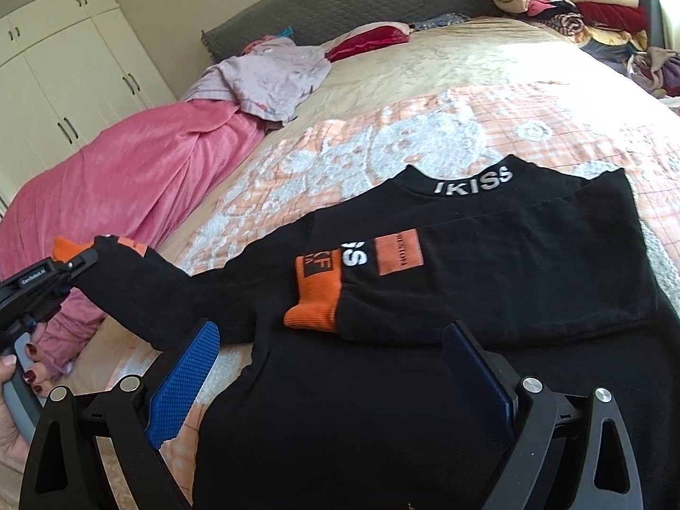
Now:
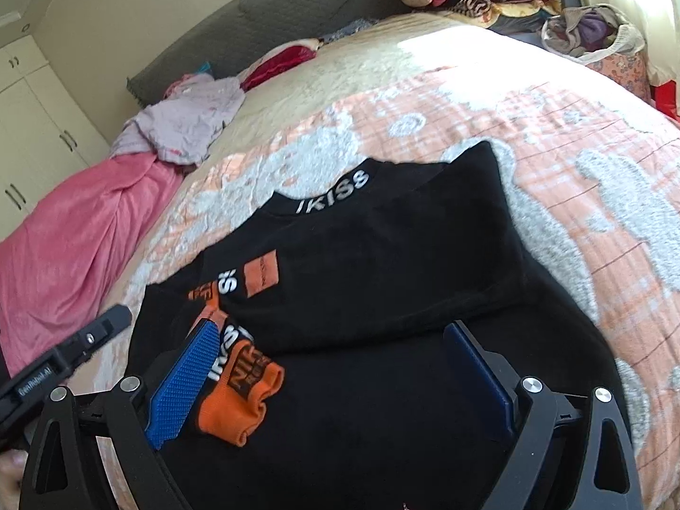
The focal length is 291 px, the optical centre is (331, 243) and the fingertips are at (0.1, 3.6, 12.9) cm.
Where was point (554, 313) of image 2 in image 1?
[671, 338]
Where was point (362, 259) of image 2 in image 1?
[520, 258]
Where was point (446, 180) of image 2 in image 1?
[590, 196]
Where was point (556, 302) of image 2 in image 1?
[675, 328]
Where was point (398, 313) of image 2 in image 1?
[558, 318]
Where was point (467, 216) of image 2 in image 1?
[611, 235]
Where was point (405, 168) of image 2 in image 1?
[548, 174]
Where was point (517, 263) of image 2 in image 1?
[652, 288]
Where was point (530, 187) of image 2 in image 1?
[650, 222]
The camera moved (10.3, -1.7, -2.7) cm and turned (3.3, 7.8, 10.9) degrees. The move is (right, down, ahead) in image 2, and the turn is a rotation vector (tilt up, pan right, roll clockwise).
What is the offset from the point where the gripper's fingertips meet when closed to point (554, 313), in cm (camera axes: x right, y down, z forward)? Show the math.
In image 1: (671, 338)
Lens distortion: too large to triangulate
Depth ≈ 14.3 cm
Right of the camera ≈ 14.4 cm
Down from the camera ≈ 4.5 cm
From the fingertips = (right, down, depth) - fingertips = (14.4, 4.5, 14.3) - (0.1, 3.6, 12.9) = (14.3, 0.9, 1.4) cm
If I closed now, would that point be between the fingertips? no
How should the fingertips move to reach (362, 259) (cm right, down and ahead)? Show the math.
In image 1: (520, 258)
Lens distortion: too large to triangulate
Depth ≈ 25.8 cm
Right of the camera = (x - centre x) × depth / focal length = (362 - 331) × 25.8 / 291 = 2.7 cm
Down from the camera = (y - centre y) × depth / focal length = (259 - 243) × 25.8 / 291 = 1.4 cm
From the fingertips = (right, down, depth) - fingertips = (2.7, 1.4, 25.8) - (0.1, 3.6, 12.9) = (2.6, -2.2, 12.9) cm
If I closed now, would that point be between the fingertips? no
